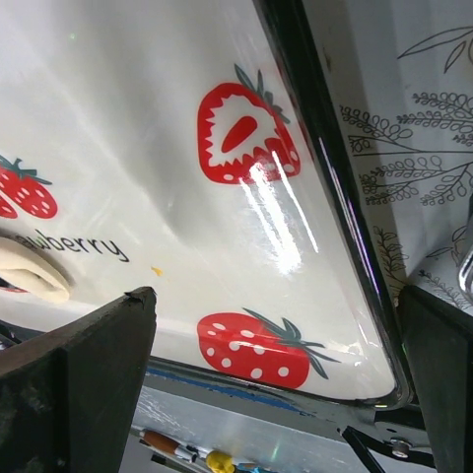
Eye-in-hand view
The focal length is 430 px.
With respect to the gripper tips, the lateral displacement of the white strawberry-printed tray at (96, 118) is 55 mm left.
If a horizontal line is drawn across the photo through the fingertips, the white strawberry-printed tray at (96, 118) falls above it.
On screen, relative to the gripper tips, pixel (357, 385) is lower.
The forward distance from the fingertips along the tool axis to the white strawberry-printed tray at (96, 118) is 30 mm.
